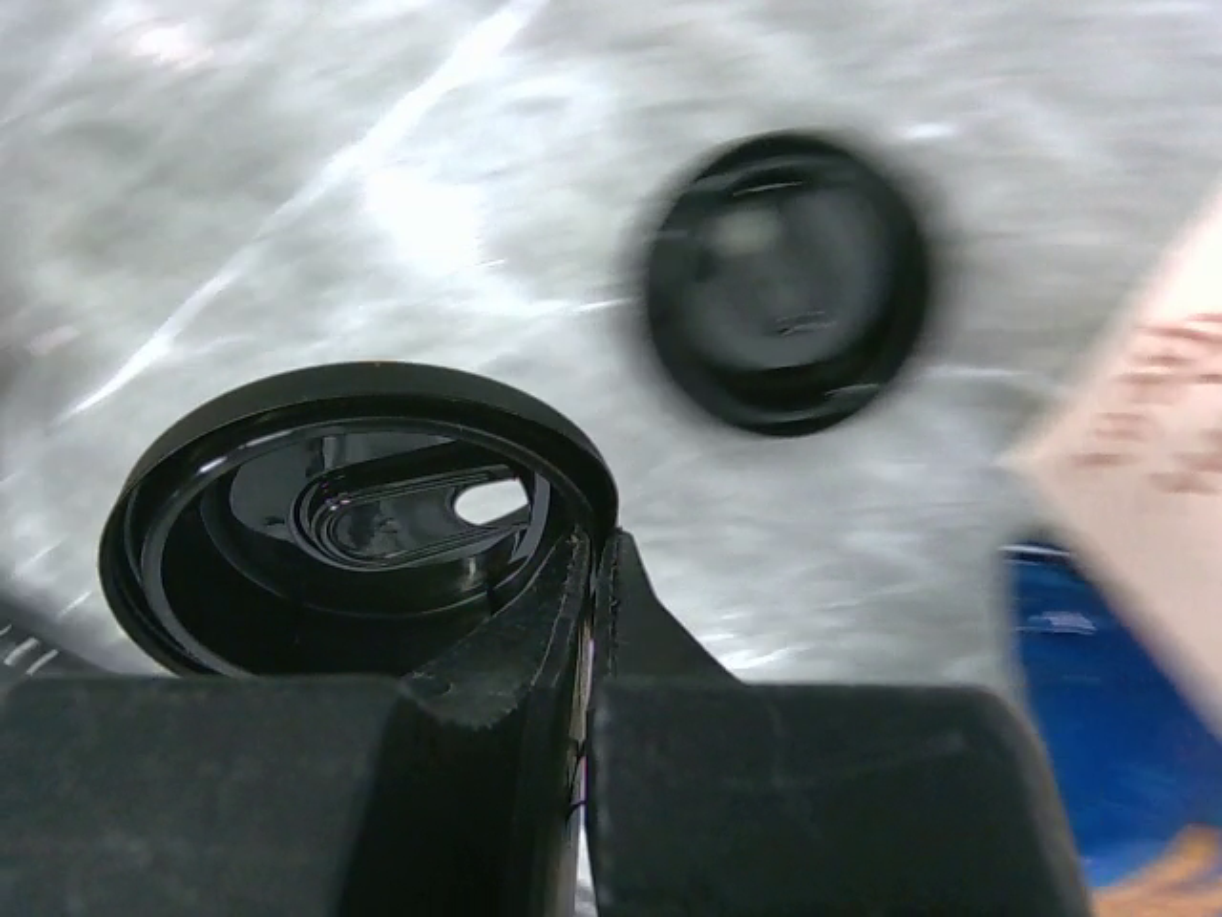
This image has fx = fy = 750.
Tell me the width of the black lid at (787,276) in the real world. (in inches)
3.4
